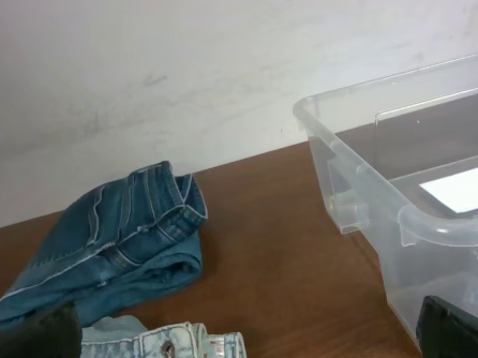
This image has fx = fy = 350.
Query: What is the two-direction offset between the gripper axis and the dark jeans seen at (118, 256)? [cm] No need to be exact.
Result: 14 cm left, 14 cm down.
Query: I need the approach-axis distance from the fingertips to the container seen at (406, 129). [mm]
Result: 338 mm.
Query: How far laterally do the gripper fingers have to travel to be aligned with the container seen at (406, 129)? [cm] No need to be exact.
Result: 19 cm right.
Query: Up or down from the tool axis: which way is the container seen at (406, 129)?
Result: Down.
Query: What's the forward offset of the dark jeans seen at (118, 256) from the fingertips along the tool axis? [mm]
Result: 220 mm.
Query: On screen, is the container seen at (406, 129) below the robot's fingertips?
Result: No.
